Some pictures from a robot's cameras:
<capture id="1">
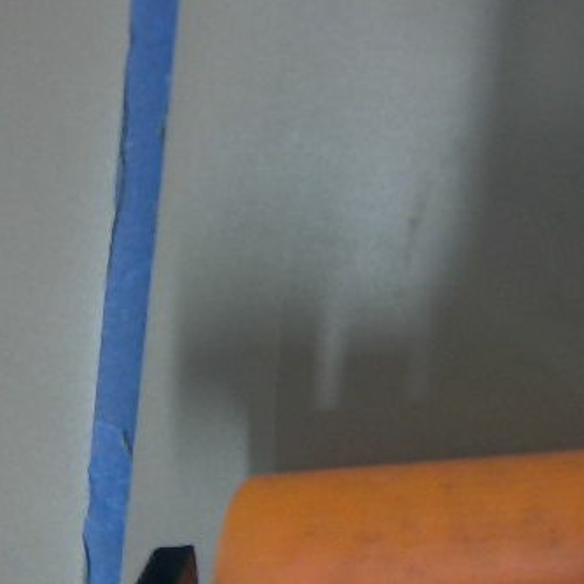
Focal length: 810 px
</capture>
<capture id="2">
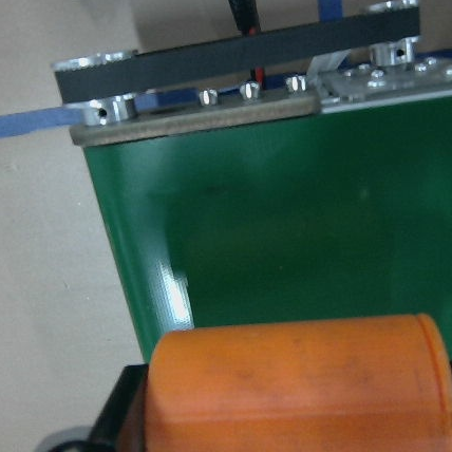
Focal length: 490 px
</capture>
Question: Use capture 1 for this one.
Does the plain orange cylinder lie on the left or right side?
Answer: right

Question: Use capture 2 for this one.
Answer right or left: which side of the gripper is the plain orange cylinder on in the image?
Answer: right

